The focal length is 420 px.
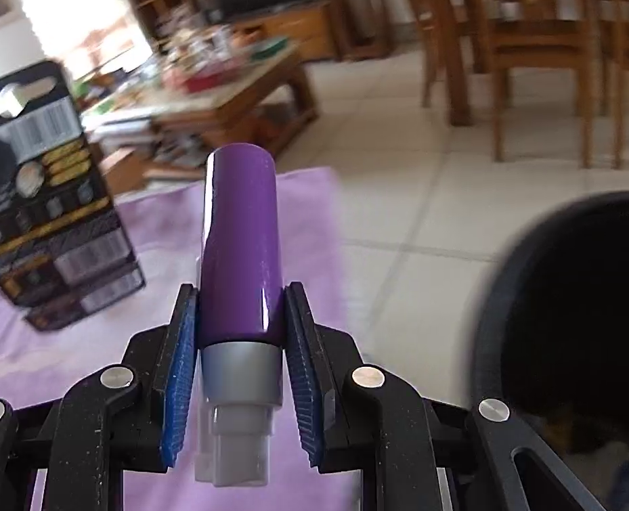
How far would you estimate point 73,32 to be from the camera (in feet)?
9.984

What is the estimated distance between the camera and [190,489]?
8.09 inches

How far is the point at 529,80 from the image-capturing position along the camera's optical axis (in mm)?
2033

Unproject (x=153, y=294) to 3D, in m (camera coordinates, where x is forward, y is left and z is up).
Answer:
(0.354, 0.141, -0.037)

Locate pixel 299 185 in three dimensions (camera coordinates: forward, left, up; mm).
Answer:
(410, 14, 68)

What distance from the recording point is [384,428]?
0.247 feet

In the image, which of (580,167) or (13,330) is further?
(580,167)

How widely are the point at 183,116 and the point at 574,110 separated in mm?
1913

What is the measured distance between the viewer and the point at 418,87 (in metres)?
2.327

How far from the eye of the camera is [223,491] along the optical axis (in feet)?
0.659

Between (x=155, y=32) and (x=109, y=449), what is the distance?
4648 mm

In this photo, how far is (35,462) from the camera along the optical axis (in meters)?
0.065

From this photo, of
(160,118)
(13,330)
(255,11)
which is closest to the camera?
(13,330)

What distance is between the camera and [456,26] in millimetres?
1567

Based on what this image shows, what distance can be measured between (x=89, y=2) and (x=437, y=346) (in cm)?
417.9

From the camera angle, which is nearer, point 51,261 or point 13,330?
point 51,261

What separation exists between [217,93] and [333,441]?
1.913 metres

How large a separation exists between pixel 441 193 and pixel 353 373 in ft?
5.102

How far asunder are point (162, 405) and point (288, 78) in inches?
86.84

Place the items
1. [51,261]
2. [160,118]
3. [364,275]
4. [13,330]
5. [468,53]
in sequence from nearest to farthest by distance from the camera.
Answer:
[51,261]
[13,330]
[364,275]
[160,118]
[468,53]

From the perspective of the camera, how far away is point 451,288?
3.966ft

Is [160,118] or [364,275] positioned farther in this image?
[160,118]

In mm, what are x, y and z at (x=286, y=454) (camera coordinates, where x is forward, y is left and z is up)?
(208, 11, -107)
